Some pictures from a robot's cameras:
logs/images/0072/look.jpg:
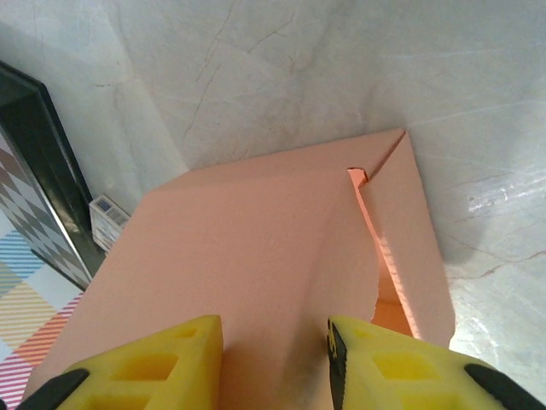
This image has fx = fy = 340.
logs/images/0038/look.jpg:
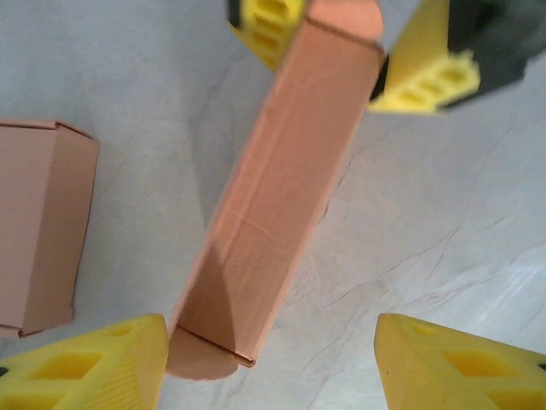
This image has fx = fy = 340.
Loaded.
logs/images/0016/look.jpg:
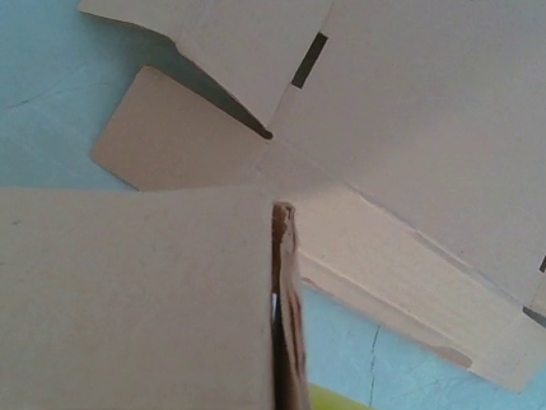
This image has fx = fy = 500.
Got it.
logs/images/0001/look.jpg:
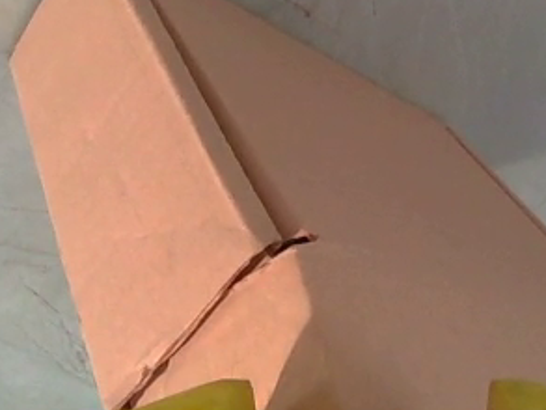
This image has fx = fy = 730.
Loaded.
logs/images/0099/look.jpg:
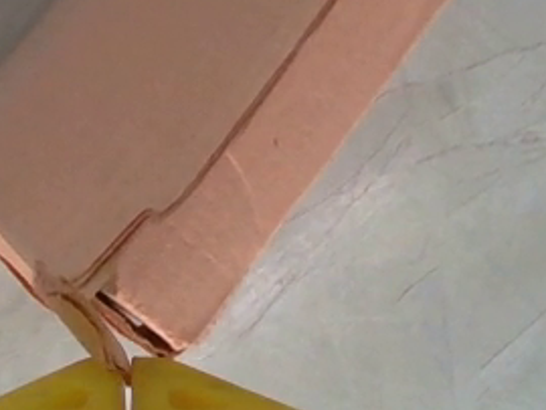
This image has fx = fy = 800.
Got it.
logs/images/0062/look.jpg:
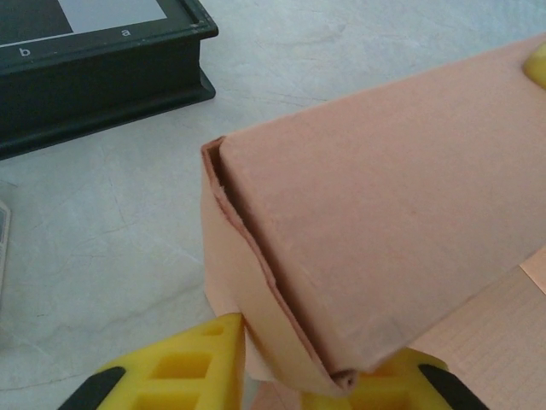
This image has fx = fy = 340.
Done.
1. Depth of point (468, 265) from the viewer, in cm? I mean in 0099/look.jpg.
About 27.0 cm.
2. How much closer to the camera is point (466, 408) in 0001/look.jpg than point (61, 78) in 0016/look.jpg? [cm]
3.8 cm.
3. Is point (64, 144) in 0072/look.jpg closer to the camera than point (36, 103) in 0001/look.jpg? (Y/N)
N.
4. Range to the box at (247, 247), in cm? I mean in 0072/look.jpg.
About 11.5 cm.
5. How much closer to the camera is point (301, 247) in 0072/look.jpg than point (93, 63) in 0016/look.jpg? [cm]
4.9 cm.
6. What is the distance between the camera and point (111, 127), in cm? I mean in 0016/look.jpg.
About 15.4 cm.
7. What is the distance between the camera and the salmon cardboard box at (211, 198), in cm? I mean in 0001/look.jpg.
About 11.6 cm.
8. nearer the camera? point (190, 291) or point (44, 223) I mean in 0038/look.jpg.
Point (190, 291).
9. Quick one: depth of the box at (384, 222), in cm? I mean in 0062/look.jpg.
About 5.2 cm.
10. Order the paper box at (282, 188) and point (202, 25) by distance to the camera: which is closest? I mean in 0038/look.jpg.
The paper box at (282, 188).
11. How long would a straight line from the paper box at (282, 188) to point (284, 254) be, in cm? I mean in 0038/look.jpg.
About 2.8 cm.
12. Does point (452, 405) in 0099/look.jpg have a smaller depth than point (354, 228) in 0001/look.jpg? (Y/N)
N.
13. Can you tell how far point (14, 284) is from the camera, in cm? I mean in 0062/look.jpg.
About 12.9 cm.
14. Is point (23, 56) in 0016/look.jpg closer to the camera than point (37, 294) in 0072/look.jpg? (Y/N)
Y.
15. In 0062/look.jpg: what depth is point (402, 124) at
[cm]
About 6.1 cm.
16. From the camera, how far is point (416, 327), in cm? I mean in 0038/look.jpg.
About 8.0 cm.
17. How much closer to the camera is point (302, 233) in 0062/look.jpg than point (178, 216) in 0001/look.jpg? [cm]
7.2 cm.
